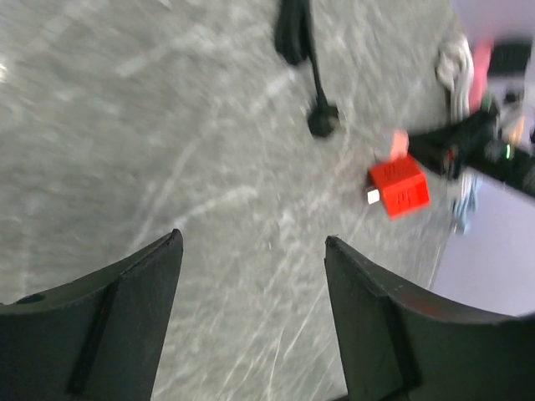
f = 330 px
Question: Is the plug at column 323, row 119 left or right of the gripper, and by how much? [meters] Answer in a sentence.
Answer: The side offset from the fingertips to the plug at column 323, row 119 works out to 0.066 meters right.

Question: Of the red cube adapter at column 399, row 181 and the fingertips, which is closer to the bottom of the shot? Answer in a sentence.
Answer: The fingertips are nearer the bottom of the shot than the red cube adapter at column 399, row 181.

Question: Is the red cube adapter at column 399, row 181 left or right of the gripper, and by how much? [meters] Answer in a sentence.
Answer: The side offset from the fingertips to the red cube adapter at column 399, row 181 works out to 0.183 meters right.

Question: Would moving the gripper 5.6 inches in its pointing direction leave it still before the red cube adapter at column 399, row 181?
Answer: yes

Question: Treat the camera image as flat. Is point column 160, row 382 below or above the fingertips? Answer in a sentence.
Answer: In the camera image, point column 160, row 382 is below the fingertips.

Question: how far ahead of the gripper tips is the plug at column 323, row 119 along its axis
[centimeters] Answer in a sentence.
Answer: The approach depth from the fingertips to the plug at column 323, row 119 is about 21.7 centimeters.

